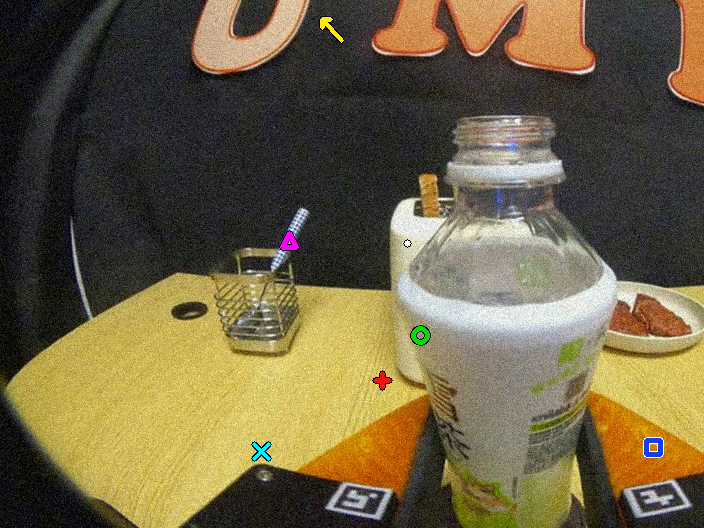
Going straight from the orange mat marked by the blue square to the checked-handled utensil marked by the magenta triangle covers 36.2 centimetres.
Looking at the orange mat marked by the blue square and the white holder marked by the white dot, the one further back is the white holder.
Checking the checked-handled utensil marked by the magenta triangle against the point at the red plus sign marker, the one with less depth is the point at the red plus sign marker.
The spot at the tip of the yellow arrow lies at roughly 44.7 centimetres from the camera.
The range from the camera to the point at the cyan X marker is 22.5 centimetres.
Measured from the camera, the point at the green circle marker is 8.9 centimetres away.
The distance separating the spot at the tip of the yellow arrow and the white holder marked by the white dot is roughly 43.2 centimetres.
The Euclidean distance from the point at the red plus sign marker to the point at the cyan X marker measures 11.8 centimetres.
